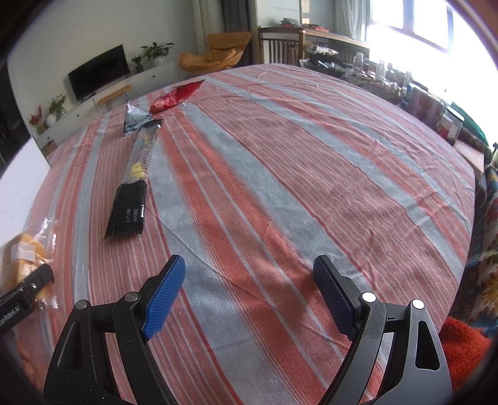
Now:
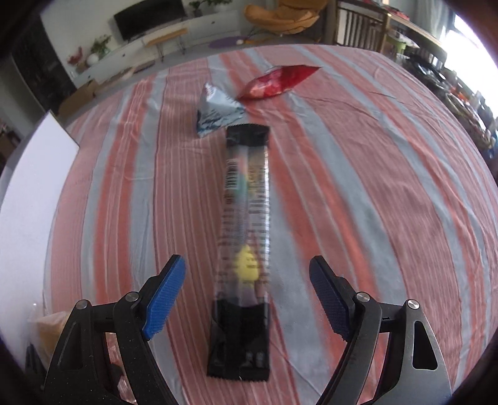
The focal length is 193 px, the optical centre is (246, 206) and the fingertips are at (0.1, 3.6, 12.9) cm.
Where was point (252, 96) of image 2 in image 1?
[156, 108]
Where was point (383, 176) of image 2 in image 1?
[237, 118]
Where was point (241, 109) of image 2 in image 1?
[149, 116]
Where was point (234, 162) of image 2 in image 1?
[138, 135]
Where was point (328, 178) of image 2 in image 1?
[193, 128]
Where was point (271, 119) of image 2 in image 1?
[166, 116]
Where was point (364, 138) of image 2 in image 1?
[227, 107]
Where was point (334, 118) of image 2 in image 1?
[208, 104]
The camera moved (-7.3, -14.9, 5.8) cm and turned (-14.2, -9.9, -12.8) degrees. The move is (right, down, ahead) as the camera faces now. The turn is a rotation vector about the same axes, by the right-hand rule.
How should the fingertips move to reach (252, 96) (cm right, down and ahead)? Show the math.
Same point in image 1: (156, 108)
Lens distortion: too large to triangulate
Estimated depth ≈ 19.5 cm
Right of the camera ≈ 0.7 cm
Down from the camera ≈ -12.6 cm
From the fingertips = (right, down, depth) − fingertips = (0.7, -12.6, 19.5) − (0.1, 3.6, 12.9) = (0.6, -16.2, 6.6) cm
If I closed now, would that point be between the fingertips? no
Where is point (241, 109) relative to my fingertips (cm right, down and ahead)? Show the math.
Same point in image 1: (149, 116)
Lens distortion: too large to triangulate
Estimated depth ≈ 19.6 cm
Right of the camera ≈ -0.6 cm
Down from the camera ≈ -10.8 cm
From the fingertips = (right, down, depth) − fingertips = (-0.6, -10.8, 19.6) − (0.1, 3.6, 12.9) = (-0.7, -14.4, 6.7) cm
If I closed now, would that point be between the fingertips? no
